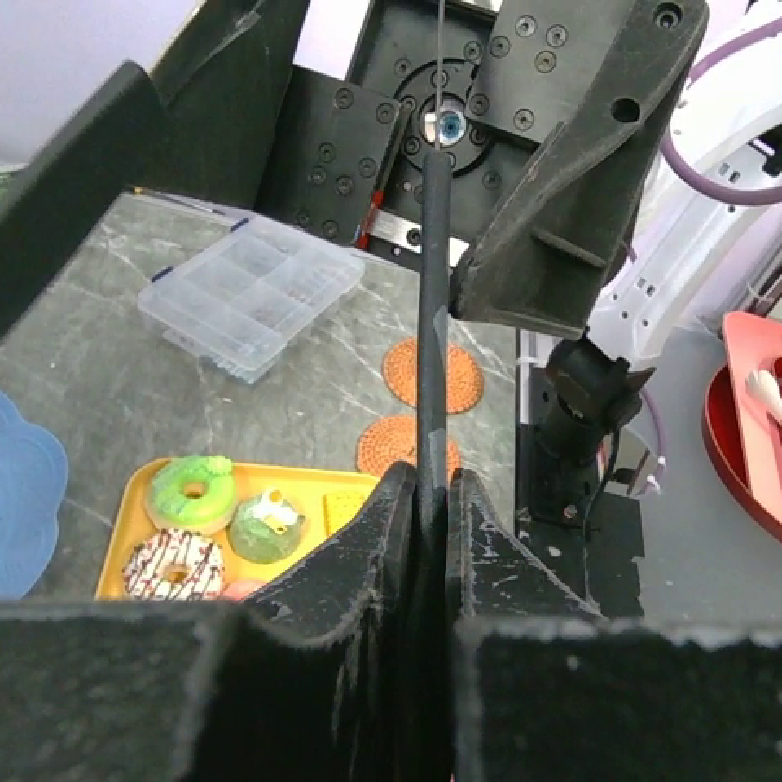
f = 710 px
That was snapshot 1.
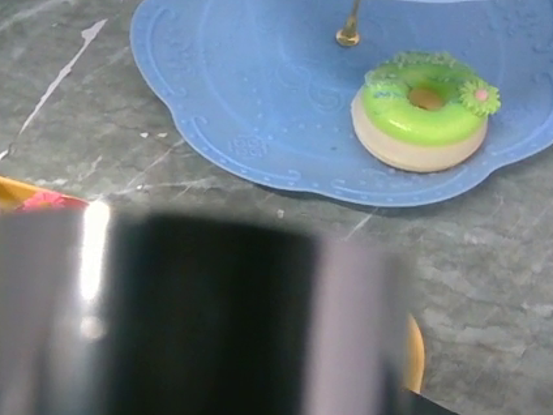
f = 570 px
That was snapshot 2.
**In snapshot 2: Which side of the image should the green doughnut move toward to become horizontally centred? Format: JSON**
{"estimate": "left"}

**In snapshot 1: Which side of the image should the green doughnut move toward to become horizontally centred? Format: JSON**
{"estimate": "right"}

